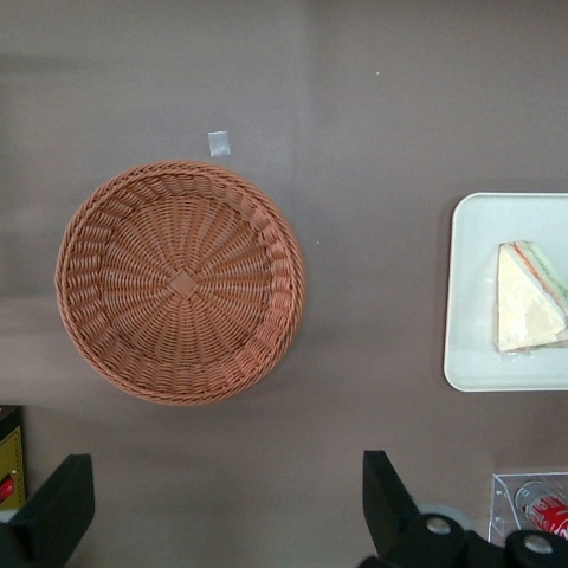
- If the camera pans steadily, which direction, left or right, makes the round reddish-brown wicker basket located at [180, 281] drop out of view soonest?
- right
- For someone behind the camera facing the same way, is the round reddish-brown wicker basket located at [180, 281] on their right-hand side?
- no
